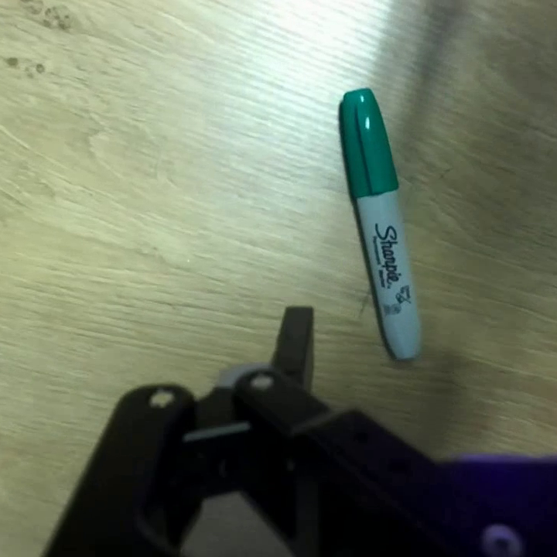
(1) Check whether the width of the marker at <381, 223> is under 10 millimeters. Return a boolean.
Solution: False
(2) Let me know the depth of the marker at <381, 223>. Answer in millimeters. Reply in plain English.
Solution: Along the camera's viewing axis, the marker at <381, 223> is 290 millimeters out.
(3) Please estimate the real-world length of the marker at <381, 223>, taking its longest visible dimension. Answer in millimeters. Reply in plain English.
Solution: Physically, the marker at <381, 223> is about 141 millimeters in length.
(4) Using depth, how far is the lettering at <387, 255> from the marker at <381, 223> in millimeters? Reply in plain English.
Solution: Measured in 3D, the distance from the lettering at <387, 255> to the marker at <381, 223> is 17 millimeters.
